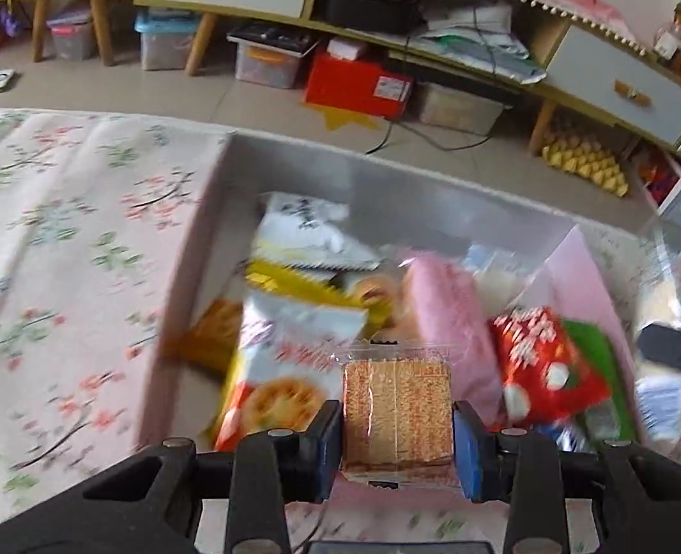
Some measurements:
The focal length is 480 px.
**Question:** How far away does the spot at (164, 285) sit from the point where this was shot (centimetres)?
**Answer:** Roughly 24.5 centimetres.

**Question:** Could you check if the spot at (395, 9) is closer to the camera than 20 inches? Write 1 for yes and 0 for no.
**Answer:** 0

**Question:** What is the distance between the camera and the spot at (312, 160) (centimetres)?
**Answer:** Maybe 29.0 centimetres.

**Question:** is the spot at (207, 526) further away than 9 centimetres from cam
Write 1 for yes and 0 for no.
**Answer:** 1

